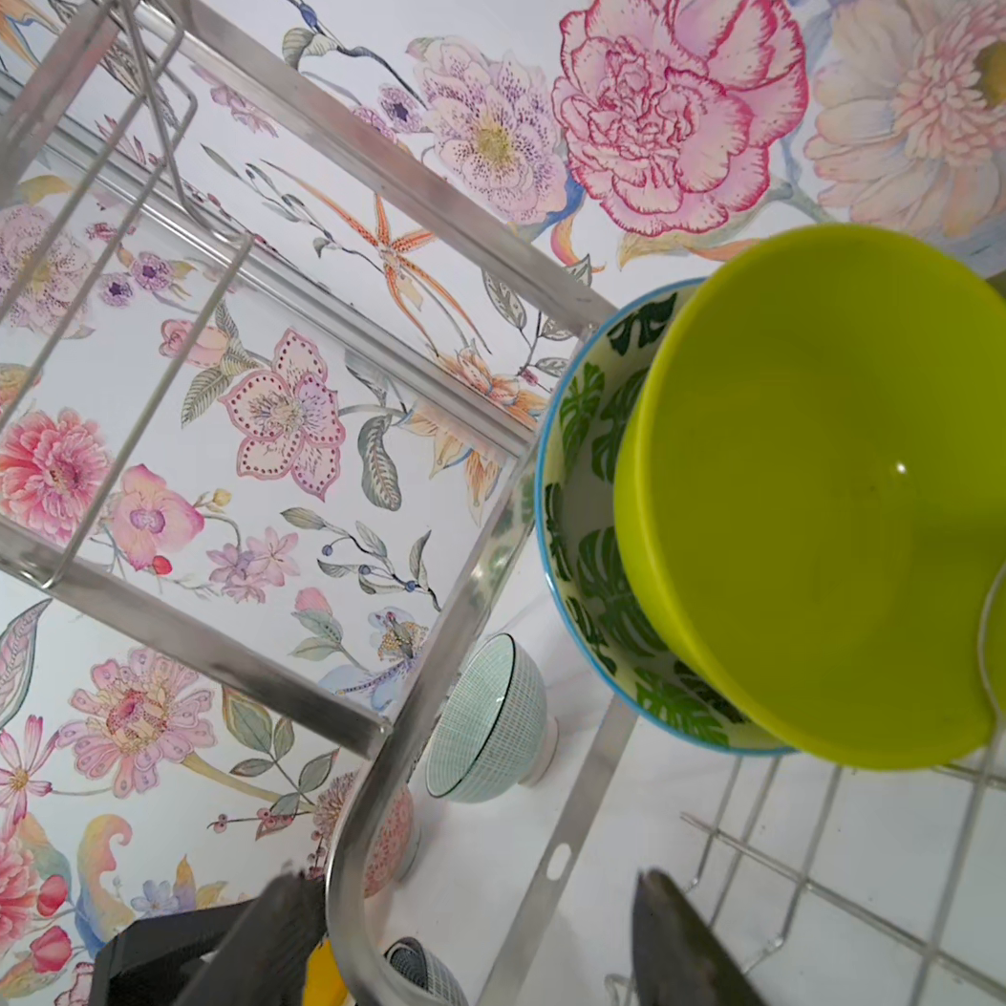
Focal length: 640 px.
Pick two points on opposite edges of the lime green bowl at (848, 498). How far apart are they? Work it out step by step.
Actual size ≈ 11.2 cm
Edges: (766, 730), (962, 266)
Size in pixels = √((962 − 766)² + (730 − 266)²) = 504 px
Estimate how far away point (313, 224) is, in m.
0.61
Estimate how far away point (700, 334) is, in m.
0.14
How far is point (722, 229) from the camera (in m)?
0.37
